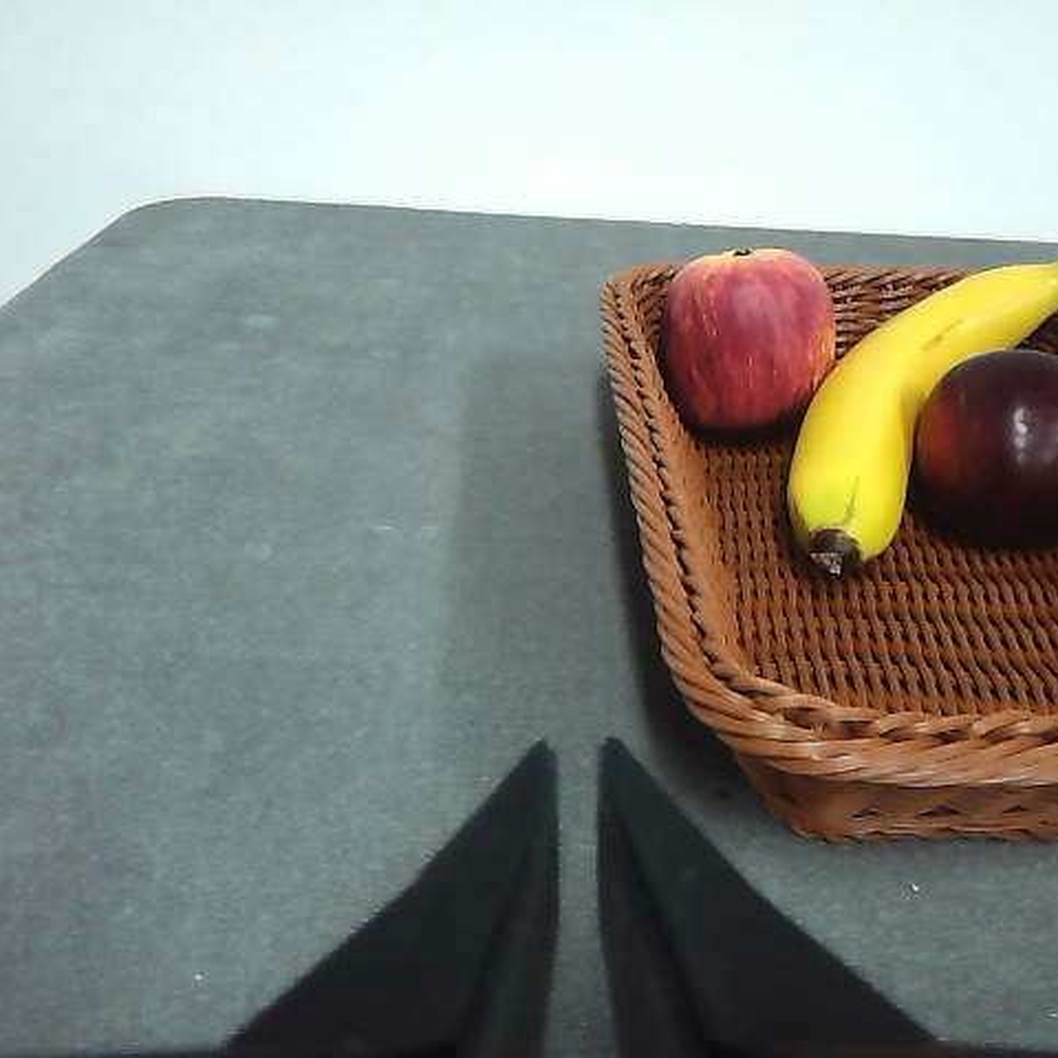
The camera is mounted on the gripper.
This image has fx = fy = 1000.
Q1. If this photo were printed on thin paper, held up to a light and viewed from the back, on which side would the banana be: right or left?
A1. left

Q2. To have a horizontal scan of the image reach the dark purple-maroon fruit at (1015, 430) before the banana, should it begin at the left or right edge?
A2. right

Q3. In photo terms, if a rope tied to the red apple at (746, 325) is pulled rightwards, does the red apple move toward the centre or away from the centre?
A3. away from the centre

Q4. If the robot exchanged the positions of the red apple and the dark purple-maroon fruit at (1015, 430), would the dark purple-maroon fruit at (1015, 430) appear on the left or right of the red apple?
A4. left

